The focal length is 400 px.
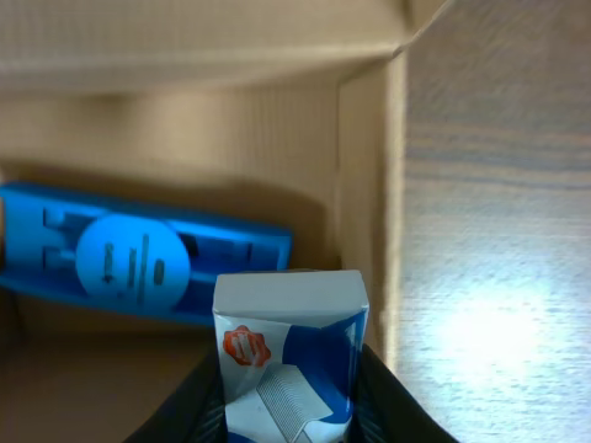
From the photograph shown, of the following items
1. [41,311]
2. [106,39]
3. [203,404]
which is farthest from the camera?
[41,311]

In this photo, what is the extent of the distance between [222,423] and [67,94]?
0.592 ft

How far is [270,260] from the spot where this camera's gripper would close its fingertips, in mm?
103

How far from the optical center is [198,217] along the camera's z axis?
0.19 metres

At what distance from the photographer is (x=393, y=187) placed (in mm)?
104

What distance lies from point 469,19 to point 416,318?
0.15 m

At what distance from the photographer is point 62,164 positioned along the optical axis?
203 mm

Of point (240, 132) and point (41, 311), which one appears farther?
point (41, 311)

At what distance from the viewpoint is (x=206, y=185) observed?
206 mm

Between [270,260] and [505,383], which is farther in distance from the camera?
[505,383]

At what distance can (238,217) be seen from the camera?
0.691 feet

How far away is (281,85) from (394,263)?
0.386 ft

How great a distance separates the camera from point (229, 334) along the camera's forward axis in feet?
0.24

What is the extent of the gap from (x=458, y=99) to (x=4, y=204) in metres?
0.24

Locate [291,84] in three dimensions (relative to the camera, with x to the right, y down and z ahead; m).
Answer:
(-0.002, -0.066, 0.192)

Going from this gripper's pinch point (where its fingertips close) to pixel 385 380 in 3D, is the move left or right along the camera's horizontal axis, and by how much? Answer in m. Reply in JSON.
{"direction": "right", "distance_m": 0.018}

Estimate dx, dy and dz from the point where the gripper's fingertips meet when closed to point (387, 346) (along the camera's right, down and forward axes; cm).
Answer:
(2.8, 0.3, 2.3)

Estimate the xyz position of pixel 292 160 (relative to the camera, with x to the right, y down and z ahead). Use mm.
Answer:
(-2, -31, 202)

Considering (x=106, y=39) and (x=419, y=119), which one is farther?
(x=419, y=119)

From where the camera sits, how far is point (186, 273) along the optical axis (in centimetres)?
18.9

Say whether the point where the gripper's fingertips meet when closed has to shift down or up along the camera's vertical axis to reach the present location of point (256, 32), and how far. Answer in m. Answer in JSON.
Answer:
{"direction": "up", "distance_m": 0.079}

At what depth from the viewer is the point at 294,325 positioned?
0.07m

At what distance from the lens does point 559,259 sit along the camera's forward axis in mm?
217

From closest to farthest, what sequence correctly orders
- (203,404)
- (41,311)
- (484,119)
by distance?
1. (203,404)
2. (484,119)
3. (41,311)

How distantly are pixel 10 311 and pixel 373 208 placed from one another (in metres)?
0.21

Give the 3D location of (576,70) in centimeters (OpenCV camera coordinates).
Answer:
(13.5, -7.2, 19.0)

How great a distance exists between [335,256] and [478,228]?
3.04 inches
